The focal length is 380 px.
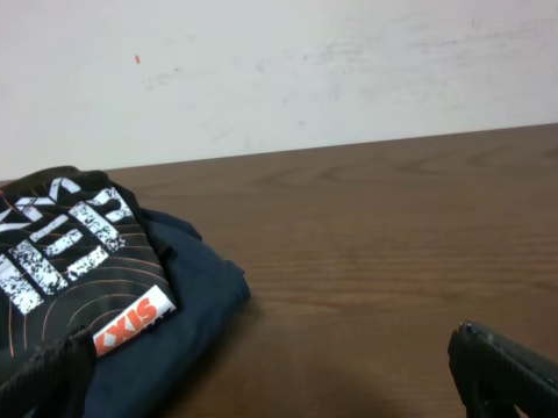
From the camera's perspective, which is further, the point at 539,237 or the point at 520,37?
the point at 520,37

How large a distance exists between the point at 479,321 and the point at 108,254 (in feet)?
0.91

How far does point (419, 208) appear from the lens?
437 mm

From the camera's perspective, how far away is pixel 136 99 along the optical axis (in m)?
0.58

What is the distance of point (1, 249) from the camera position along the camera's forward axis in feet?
0.76

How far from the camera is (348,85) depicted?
560mm

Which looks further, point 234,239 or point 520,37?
point 520,37

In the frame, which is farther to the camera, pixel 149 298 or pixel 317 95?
pixel 317 95

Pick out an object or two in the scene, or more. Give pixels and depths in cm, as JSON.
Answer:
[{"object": "navy tee", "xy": [199, 288], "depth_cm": 25.3}]

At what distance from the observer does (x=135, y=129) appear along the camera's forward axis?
0.60 m

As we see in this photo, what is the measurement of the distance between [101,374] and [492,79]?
611mm

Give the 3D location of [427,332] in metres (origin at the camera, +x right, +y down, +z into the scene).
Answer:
(0.114, 0.095, 0.291)

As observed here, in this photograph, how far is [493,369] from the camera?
0.254 ft

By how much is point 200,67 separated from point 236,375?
437 mm

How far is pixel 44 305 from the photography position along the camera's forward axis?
0.21 metres

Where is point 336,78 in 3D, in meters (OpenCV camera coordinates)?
(0.084, -0.192, 0.555)

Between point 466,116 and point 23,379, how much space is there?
64.2cm

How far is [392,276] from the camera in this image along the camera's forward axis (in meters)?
0.35
